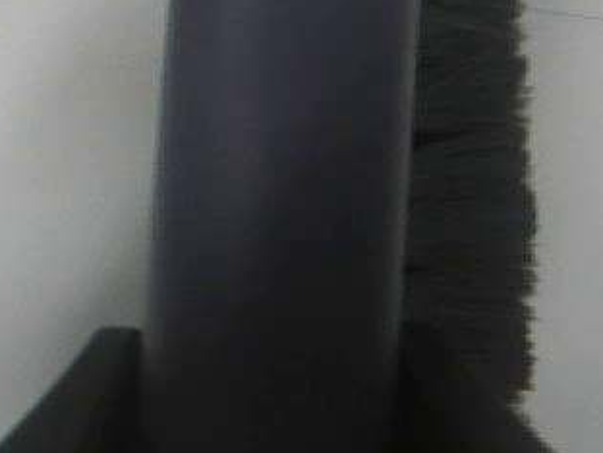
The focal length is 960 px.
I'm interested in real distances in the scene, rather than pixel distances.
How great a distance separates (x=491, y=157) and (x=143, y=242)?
65 mm

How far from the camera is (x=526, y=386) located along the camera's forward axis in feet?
0.60

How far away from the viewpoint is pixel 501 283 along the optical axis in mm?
180

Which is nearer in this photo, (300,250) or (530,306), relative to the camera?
(300,250)

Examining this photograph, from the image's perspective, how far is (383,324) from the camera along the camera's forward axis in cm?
10.2

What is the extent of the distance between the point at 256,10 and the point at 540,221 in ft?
0.32

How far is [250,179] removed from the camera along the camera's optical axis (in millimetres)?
99

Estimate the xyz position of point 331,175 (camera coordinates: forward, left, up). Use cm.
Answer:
(9.9, -0.3, 0.5)

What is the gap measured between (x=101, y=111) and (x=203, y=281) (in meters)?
0.07

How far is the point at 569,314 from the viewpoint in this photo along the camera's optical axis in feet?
0.61

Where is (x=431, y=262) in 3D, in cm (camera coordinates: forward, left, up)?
(18.0, -2.4, -0.6)

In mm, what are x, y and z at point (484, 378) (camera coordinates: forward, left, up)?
(182, -33, -28)

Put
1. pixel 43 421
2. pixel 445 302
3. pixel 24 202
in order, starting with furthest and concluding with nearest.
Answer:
pixel 445 302 → pixel 24 202 → pixel 43 421

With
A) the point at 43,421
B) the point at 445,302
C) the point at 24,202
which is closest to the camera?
the point at 43,421

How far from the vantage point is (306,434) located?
9.9 cm

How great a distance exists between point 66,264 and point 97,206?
11 mm

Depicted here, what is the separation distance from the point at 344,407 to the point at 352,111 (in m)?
0.03

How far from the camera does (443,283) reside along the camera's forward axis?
0.591 ft

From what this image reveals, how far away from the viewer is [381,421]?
0.337ft

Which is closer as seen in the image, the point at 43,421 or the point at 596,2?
the point at 43,421

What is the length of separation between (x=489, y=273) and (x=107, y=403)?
100 millimetres

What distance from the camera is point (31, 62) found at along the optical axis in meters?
0.16

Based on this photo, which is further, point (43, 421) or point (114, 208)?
point (114, 208)
